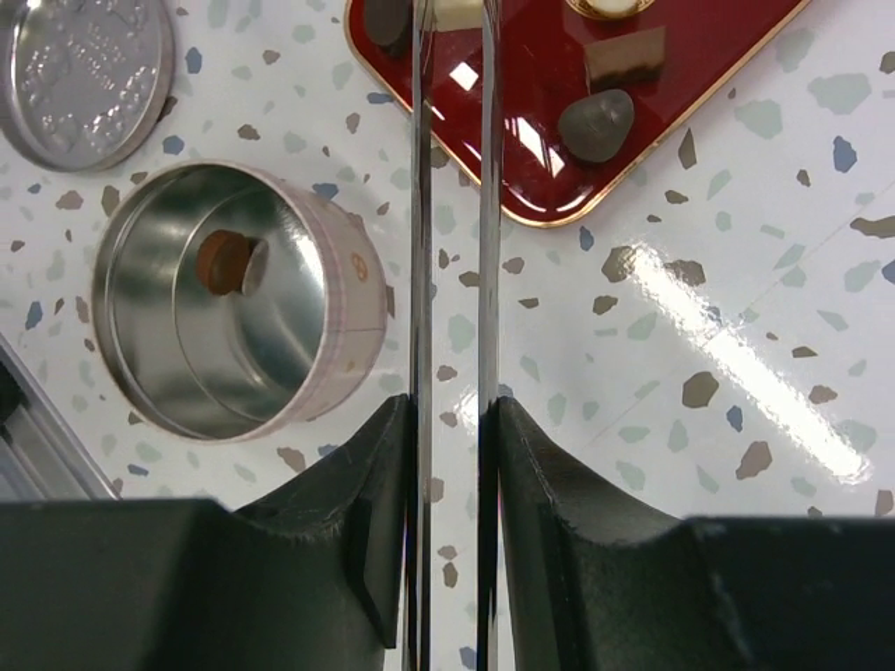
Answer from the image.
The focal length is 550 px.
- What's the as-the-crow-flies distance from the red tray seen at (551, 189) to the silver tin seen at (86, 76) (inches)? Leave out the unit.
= 12.1
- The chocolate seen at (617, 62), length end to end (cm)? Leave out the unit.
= 3.4
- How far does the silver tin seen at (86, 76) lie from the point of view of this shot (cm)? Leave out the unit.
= 34.6
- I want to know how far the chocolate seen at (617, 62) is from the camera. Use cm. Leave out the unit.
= 24.3
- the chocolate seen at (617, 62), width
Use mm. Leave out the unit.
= 20
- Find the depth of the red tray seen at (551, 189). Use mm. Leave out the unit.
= 272
